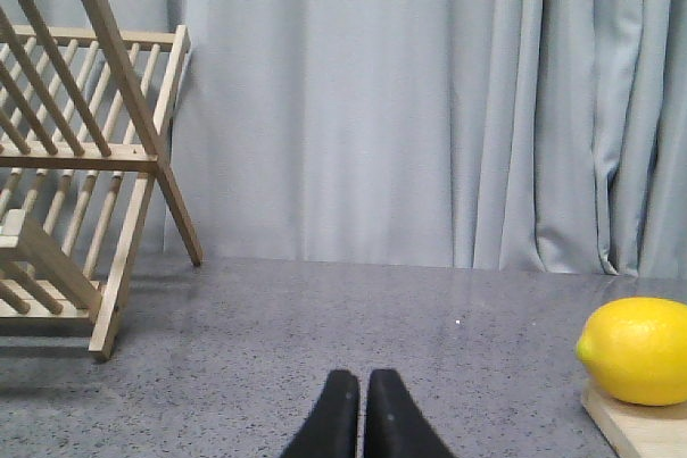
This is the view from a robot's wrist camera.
Q: Approach-axis distance from fingertips to the yellow lemon at 653,351, please.
A: 177 millimeters.
Q: For alignment with the yellow lemon at 653,351, would you move the gripper left or right?
A: Right.
